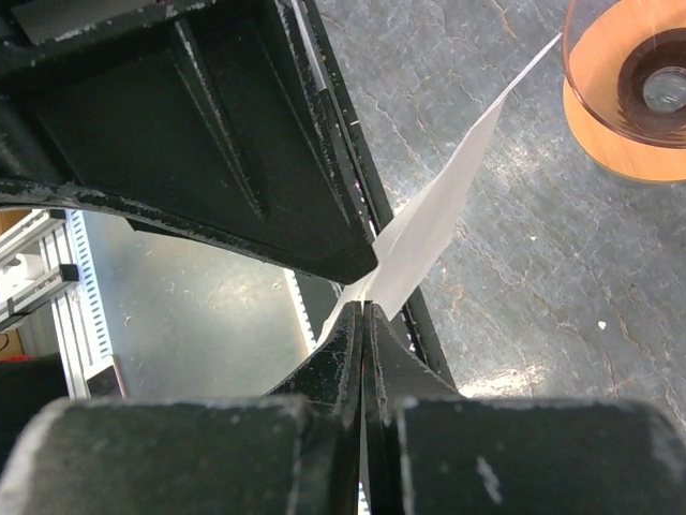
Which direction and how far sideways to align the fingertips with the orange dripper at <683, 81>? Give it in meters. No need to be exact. right: 0.20 m
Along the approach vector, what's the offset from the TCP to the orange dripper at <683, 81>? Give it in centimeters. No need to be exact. about 19 cm
